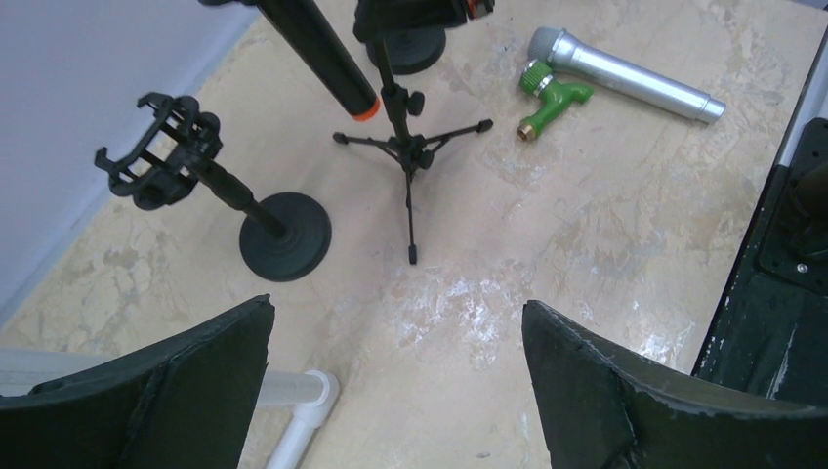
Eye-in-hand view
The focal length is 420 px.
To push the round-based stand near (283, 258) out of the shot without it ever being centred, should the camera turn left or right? Right
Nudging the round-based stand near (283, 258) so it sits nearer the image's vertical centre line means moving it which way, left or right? Right
